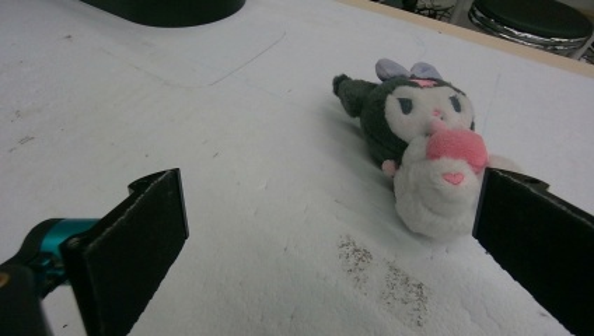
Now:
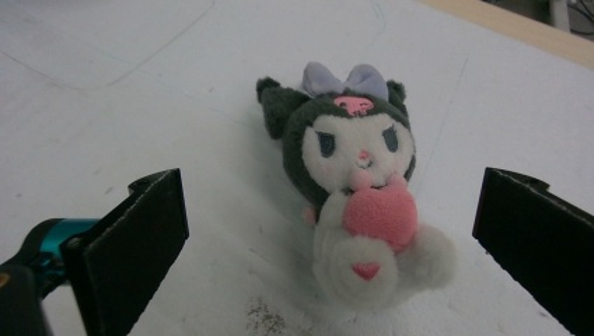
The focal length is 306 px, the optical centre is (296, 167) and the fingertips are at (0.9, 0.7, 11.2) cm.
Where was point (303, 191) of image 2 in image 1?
[382, 149]
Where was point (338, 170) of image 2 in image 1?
[416, 123]
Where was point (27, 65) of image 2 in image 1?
[146, 71]
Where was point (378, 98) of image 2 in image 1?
[440, 80]
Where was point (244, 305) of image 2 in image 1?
[335, 241]
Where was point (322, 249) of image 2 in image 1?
[409, 179]
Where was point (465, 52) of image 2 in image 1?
[497, 70]
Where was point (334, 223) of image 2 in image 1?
[419, 157]
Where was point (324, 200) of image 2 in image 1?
[405, 148]
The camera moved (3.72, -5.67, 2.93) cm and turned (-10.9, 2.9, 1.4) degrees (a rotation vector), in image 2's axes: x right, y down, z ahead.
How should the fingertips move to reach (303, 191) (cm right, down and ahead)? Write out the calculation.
In image 1: (382, 149)
Lens distortion: small
Without the rotation = (382, 149) rotated by (10.9, -2.9, -1.4) degrees = (367, 88)
Disparity in y = 88 - 191 = -103 px
Pixels from centre = 88 - 167 = -79 px
Depth = (focal length * move down - pixels from centre * move ahead) / disparity = (306 * (-5.67) - (-79) * 2.93) / (-103) = (-1735.02 - (-231.47)) / (-103) = -1503.55 / (-103) = 14.6 cm
Right of the camera = (x - centre x) * depth / focal length = (303 - 296) * 14.6 / 306 = 0.3 cm
Down from the camera = (y - centre y) * depth / focal length = (191 - 167) * 14.6 / 306 = 1.1 cm
From the fingertips = (right, down, depth) - fingertips = (0.3, 1.1, 14.6) - (0.9, 0.7, 11.2) = (-0.6, 0.4, 3.4) cm
Between the fingers? no
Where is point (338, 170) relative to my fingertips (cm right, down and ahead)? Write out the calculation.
In image 1: (416, 123)
Lens distortion: small
Without the rotation = (416, 123) rotated by (10.9, -2.9, -1.4) degrees = (402, 60)
Disparity in y = 60 - 170 = -110 px
Pixels from centre = 60 - 167 = -107 px
Depth = (focal length * move down - pixels from centre * move ahead) / disparity = (306 * (-5.67) - (-107) * 2.93) / (-110) = (-1735.02 - (-313.51)) / (-110) = -1421.51 / (-110) = 12.9 cm
Right of the camera = (x - centre x) * depth / focal length = (338 - 296) * 12.9 / 306 = 1.8 cm
Down from the camera = (y - centre y) * depth / focal length = (170 - 167) * 12.9 / 306 = 0.1 cm
From the fingertips = (right, down, depth) - fingertips = (1.8, 0.1, 12.9) - (0.9, 0.7, 11.2) = (0.9, -0.6, 1.7) cm
Between the fingers? no
